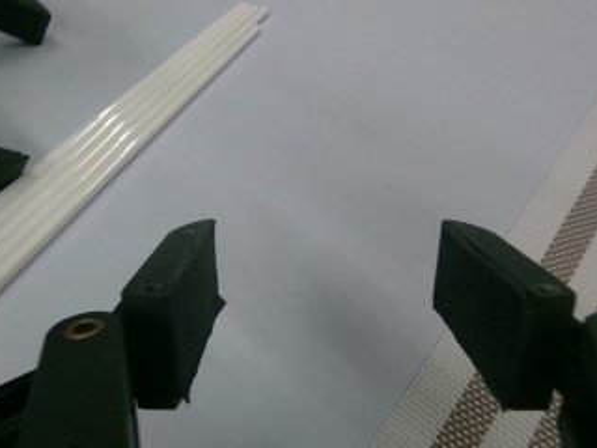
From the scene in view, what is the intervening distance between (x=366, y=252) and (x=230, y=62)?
0.400ft

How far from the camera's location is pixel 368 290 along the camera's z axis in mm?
149

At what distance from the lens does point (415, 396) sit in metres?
0.132

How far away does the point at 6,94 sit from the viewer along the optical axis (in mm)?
200

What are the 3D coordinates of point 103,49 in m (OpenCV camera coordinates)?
(-0.104, -0.093, 0.213)

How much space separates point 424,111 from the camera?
0.186 meters

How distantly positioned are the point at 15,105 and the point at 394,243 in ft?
0.631

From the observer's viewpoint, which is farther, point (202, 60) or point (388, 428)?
point (202, 60)

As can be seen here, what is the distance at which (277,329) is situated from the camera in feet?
0.469

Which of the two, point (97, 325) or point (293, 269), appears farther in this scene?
point (293, 269)

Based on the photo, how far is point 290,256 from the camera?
155 millimetres

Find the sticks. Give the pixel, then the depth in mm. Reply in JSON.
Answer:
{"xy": [86, 159], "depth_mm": 176}

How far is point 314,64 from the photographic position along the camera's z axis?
20.2cm

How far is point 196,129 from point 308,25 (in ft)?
0.287

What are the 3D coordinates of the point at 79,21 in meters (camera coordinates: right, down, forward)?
(-0.123, -0.114, 0.225)

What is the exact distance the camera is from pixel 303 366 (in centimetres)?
13.7

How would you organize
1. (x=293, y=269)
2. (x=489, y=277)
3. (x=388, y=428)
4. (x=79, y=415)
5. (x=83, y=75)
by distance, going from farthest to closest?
1. (x=83, y=75)
2. (x=293, y=269)
3. (x=388, y=428)
4. (x=489, y=277)
5. (x=79, y=415)

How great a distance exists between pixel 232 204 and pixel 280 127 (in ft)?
0.145
